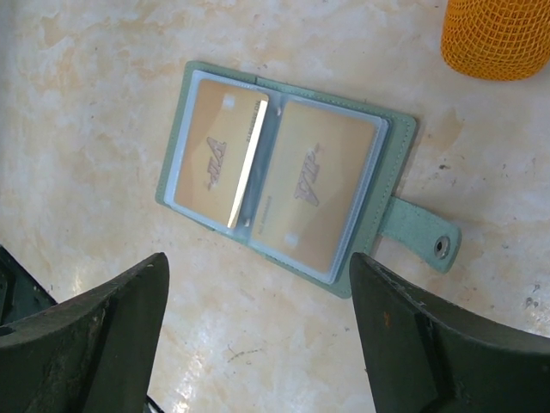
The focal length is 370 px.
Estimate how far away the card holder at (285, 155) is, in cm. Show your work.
Real size ≈ 10.3 cm
Edge pixels: (293, 272), (337, 97)
Size in pixels = √((337 − 293)² + (272 − 97)²) = 180 px
Distance = focal length × real size ÷ size in pixels = 370 × 10.3 ÷ 180 = 21.2 cm
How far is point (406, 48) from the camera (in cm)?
18.8
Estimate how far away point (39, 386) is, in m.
0.06
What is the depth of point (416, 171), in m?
0.19
